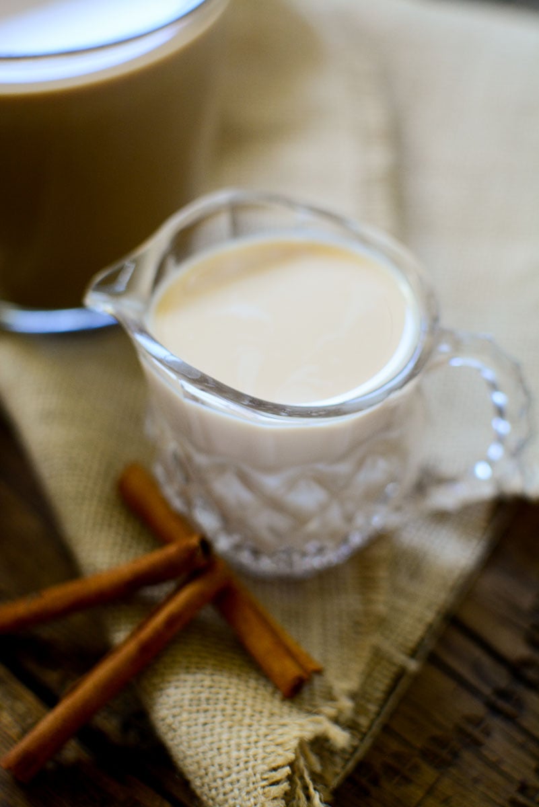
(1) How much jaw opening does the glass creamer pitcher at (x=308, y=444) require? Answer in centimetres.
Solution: Around 10.6 cm
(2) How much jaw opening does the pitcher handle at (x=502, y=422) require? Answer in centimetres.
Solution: Around 2.9 cm
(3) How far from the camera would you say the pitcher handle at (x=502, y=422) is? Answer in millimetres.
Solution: Around 315 mm
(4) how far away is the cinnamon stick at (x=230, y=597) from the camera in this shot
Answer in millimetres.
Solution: Around 311 mm
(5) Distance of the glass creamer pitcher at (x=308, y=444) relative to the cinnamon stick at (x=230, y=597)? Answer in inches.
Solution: Around 1.8 in
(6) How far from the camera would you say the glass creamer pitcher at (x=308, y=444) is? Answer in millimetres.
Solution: Around 292 mm
